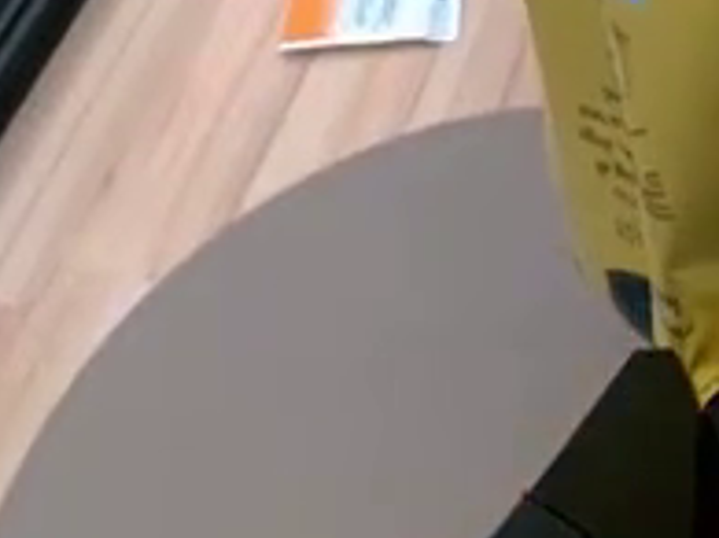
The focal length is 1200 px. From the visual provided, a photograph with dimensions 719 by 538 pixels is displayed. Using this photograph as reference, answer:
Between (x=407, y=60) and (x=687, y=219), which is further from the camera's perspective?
(x=407, y=60)

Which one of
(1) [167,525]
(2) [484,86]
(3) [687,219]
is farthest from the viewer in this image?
(2) [484,86]

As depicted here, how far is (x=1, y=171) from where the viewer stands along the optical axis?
0.552 m

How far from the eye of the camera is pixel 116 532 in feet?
1.416

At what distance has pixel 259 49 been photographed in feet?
1.786

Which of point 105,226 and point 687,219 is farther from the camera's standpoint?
point 105,226

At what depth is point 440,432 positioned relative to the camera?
1.351 ft

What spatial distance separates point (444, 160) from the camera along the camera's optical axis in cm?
47.5

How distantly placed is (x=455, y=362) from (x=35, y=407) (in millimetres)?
161

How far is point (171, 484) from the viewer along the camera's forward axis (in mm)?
435

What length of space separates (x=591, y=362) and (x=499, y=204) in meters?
0.080

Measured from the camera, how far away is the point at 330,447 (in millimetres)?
422

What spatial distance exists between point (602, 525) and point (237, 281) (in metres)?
0.408

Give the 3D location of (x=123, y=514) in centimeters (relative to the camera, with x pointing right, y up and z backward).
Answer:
(-7.8, -8.3, -43.4)

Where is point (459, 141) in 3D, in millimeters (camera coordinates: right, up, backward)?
(41, 51, -477)

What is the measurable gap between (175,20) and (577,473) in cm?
52.0

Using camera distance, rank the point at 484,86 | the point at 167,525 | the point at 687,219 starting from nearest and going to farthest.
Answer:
the point at 687,219 < the point at 167,525 < the point at 484,86

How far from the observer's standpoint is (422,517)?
0.397 meters

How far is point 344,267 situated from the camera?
462mm

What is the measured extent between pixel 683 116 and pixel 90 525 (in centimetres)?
37.2

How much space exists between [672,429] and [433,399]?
33.6 centimetres

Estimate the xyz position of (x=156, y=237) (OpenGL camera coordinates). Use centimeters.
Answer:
(-7.8, 1.3, -50.2)
